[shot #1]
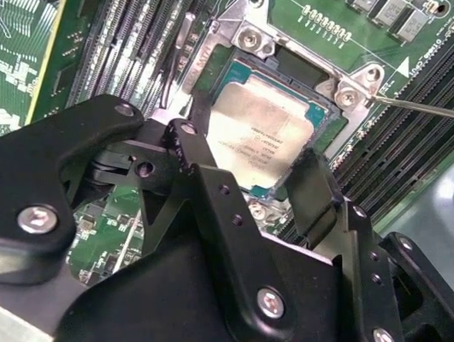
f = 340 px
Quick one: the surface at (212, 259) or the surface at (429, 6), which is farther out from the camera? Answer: The surface at (429, 6)
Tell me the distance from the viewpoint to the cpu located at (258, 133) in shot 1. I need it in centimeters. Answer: About 14.4cm
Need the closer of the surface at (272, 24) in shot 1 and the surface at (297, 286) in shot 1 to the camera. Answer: The surface at (297, 286) in shot 1
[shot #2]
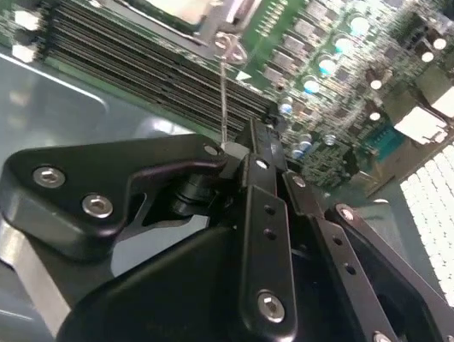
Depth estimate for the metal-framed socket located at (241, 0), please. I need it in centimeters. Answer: About 16.7cm
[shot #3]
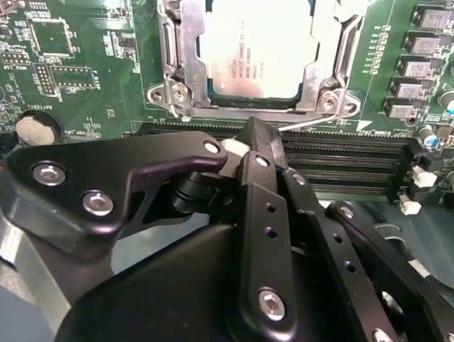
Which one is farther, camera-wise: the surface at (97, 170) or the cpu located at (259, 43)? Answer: The cpu located at (259, 43)
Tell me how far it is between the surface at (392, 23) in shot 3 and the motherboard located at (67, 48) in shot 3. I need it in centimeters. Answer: About 14.5cm
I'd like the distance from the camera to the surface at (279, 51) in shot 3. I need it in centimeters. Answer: About 14.0cm
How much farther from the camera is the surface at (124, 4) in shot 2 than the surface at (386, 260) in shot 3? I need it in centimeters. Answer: 7.5cm
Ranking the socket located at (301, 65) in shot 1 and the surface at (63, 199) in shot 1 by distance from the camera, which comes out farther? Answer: The socket located at (301, 65) in shot 1
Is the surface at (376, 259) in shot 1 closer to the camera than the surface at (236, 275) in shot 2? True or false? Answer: False
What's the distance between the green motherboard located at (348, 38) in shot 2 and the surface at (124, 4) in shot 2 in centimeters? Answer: About 12.0cm
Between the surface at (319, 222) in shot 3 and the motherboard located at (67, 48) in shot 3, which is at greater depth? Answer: The motherboard located at (67, 48) in shot 3
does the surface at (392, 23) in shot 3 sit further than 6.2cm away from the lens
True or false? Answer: True
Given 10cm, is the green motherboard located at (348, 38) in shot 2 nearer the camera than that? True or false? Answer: False
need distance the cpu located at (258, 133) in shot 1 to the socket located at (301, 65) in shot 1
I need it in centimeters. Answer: About 3.3cm
